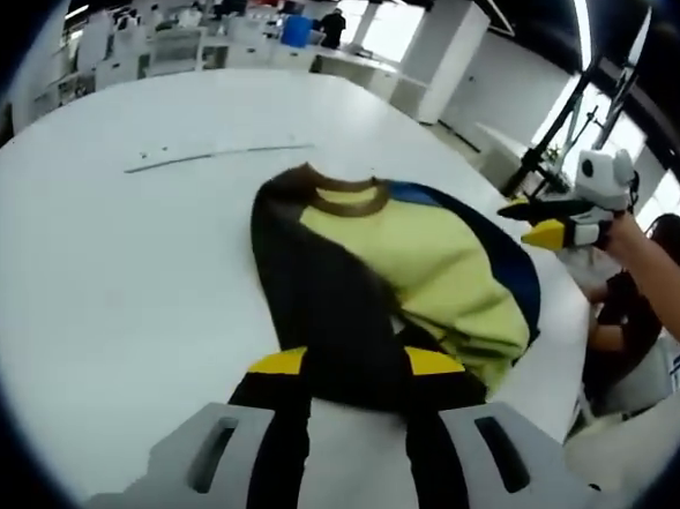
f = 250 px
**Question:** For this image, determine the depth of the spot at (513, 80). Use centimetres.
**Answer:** The depth is 257.5 centimetres.

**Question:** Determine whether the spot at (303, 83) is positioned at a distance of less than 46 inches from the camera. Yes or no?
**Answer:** yes

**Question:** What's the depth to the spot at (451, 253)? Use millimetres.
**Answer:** That's 192 millimetres.

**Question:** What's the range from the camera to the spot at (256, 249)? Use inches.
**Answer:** Maybe 7.4 inches.

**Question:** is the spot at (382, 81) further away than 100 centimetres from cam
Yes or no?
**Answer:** yes

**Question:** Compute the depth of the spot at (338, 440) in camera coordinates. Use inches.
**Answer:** I'd estimate 5.0 inches.

